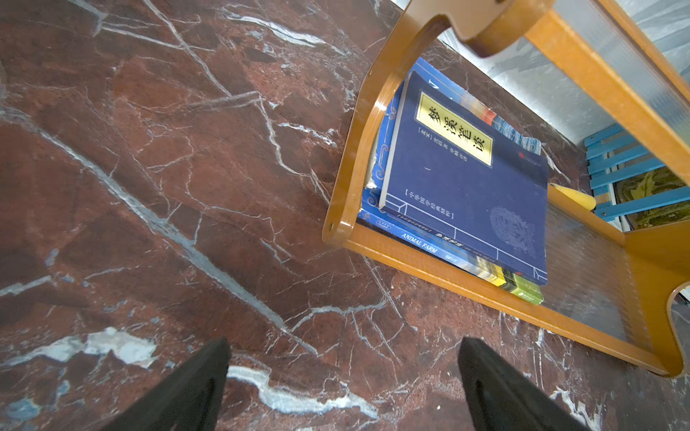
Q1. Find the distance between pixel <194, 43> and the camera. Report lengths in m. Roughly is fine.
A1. That's 0.20 meters.

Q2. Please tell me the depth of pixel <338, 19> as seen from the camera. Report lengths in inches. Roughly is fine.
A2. About 12 inches from the camera.

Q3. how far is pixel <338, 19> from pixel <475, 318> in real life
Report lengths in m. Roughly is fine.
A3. Roughly 0.35 meters in a straight line.

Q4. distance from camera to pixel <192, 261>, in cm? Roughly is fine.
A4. That's 15 centimeters.

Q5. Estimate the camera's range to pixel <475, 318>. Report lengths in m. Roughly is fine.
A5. It's roughly 0.23 meters from the lens.

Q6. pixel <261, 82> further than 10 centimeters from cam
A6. yep

